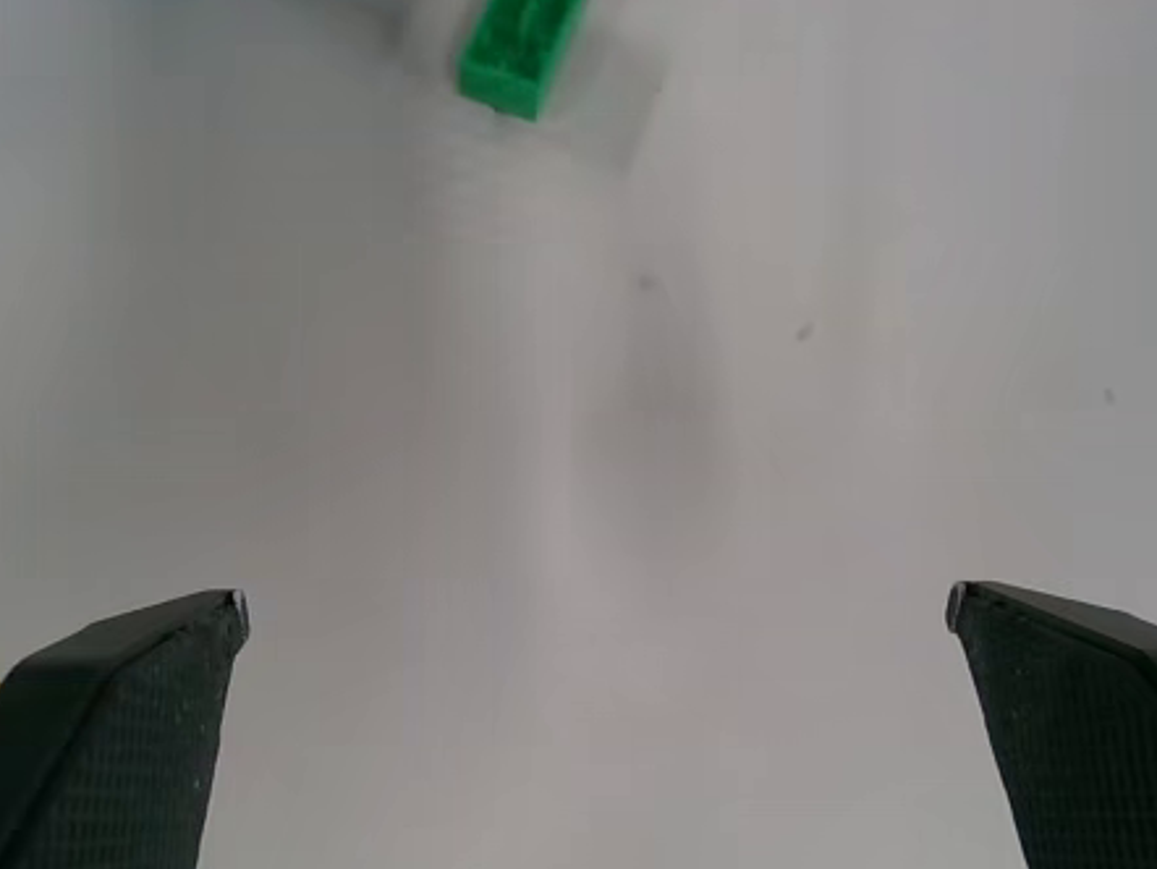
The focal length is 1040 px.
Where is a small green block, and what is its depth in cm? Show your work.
Location: (527, 27)
Edges: (483, 8), (567, 45)
Size in pixels = √((567 − 483)² + (45 − 8)²) = 92 px
True size ≈ 1.8 cm
Depth = focal length × true size ÷ size in pixels = 1040 × 1.8 ÷ 92 = 20.3 cm
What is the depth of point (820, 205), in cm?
20.4
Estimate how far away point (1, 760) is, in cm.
6.5
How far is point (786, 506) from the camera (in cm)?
18.7
